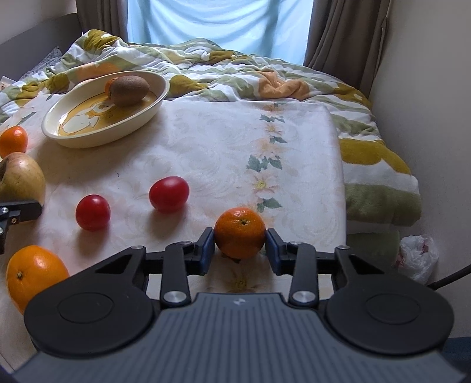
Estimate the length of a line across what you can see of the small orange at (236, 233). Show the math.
True size ≈ 3.0 cm
Edge pixels: (214, 233), (265, 233)
Size in the image = 265 - 214 = 51 px
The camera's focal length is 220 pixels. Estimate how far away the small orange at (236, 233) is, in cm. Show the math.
Depth = focal length × true size / size in the image = 220 × 3.0 / 51 = 12.9 cm
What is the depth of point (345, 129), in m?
0.633
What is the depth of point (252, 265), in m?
0.151
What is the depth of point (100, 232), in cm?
15.4
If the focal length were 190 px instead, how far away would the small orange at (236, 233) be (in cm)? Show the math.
Depth = focal length × true size / size in the image = 190 × 3.0 / 51 = 11.2 cm
